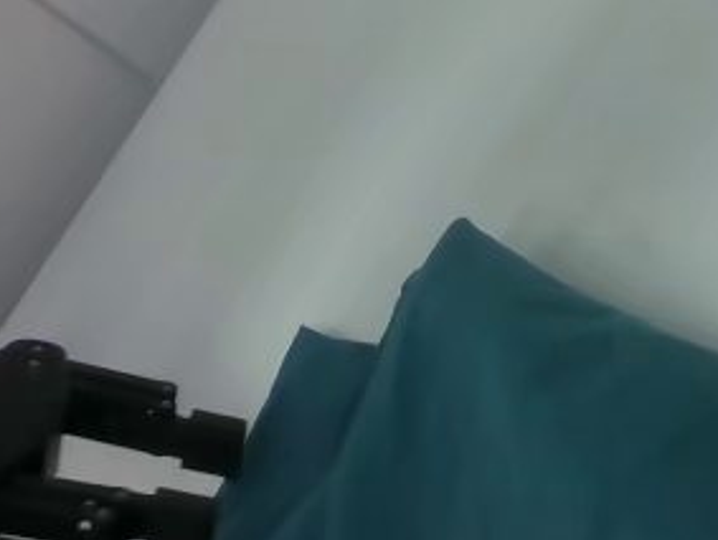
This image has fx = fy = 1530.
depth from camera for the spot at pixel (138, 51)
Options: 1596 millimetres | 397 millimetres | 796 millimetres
796 millimetres

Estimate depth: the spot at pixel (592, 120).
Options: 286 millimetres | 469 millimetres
469 millimetres

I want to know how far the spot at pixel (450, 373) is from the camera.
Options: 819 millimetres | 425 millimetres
425 millimetres

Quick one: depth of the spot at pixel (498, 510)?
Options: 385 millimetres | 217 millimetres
385 millimetres

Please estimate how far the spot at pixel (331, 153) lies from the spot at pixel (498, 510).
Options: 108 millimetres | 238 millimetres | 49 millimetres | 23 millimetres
238 millimetres

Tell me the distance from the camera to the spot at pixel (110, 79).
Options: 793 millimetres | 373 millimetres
793 millimetres

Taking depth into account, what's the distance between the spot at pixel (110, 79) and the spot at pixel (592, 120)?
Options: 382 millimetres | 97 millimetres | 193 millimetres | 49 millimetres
382 millimetres

